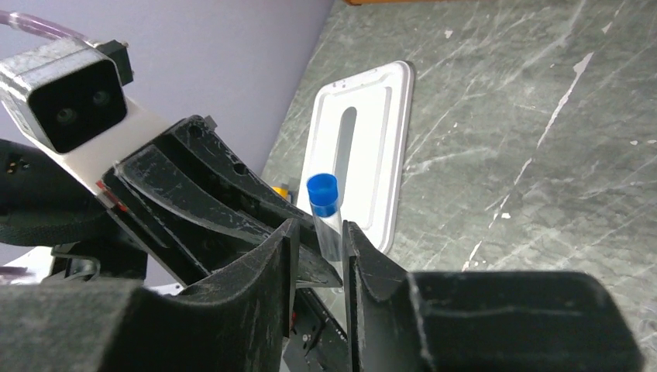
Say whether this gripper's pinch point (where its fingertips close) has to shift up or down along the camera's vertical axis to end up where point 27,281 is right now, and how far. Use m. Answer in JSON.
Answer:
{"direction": "down", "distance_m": 0.066}

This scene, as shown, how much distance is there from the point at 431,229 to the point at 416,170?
0.083m

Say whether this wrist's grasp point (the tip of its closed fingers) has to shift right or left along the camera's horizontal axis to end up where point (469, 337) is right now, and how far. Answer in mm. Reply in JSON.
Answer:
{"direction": "right", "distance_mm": 18}

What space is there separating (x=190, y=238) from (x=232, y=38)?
0.555m

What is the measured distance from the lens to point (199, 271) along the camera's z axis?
0.632 ft

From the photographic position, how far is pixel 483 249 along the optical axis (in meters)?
0.360

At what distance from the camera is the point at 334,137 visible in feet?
1.885

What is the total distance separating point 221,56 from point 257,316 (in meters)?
0.654

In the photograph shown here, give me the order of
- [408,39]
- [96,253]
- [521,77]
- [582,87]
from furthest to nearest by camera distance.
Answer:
[408,39] → [521,77] → [582,87] → [96,253]

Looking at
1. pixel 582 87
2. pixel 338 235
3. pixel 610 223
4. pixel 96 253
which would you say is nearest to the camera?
pixel 338 235

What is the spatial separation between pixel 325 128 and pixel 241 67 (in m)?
0.223

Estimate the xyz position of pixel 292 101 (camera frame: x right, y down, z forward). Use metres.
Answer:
(-0.091, -0.178, 0.725)

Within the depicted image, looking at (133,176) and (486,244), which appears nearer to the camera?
(133,176)

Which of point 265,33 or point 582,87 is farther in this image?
point 265,33

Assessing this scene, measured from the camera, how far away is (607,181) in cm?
29.2

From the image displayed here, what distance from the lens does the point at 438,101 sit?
44.3 cm

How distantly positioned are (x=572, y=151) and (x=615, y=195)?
0.053 meters

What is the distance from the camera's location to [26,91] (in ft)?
0.450

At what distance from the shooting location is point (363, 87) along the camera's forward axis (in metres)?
0.546

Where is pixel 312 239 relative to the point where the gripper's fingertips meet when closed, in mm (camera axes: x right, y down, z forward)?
(-6, 10, 26)

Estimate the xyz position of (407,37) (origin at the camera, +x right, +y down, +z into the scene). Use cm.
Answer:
(11.1, -22.3, 50.8)

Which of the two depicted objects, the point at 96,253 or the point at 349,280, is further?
the point at 96,253

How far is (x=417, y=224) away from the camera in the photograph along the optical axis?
1.404ft

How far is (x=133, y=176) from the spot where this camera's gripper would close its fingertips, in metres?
0.097

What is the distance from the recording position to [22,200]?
195mm

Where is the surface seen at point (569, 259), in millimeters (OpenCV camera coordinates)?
(212, 68, 301)

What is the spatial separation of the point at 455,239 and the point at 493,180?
0.080 m
